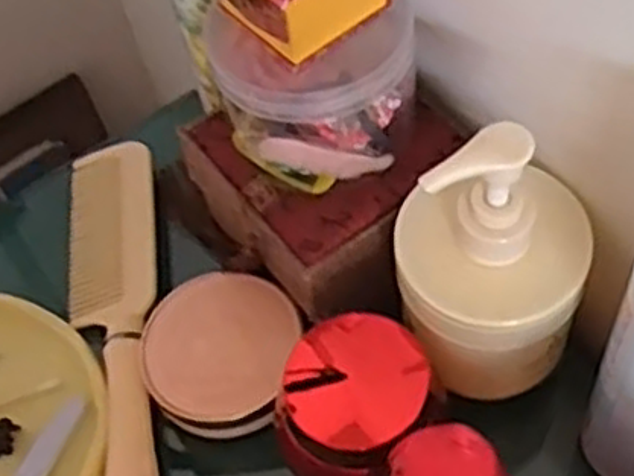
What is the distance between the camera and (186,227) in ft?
1.690

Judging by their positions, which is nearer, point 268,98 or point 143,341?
point 268,98

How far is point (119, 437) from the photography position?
0.432 metres

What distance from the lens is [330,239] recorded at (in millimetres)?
399

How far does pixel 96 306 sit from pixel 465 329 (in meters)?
0.196

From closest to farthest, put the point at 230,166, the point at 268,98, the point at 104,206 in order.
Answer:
the point at 268,98, the point at 230,166, the point at 104,206

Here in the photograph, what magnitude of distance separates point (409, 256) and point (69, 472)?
17.8 cm

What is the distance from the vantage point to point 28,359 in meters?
0.467

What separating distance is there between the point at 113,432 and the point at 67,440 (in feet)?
0.073

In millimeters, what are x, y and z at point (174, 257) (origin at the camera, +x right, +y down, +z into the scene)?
(-77, 10, 528)

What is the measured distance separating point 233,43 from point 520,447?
270mm

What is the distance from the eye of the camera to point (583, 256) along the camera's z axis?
14.50 inches

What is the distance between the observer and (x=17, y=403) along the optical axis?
459 millimetres

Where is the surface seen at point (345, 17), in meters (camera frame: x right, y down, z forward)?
(0.011, -0.086, 0.367)

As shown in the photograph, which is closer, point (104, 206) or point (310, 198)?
point (310, 198)

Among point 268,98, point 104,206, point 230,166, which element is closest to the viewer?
point 268,98

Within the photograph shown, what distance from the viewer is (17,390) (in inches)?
18.16

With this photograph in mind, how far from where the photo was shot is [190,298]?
1.468 ft

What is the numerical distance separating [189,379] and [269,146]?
4.50 inches

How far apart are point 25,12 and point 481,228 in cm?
63.5

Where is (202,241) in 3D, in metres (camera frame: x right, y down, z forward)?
(-0.059, 0.001, 0.506)

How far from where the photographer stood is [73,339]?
46.3 centimetres
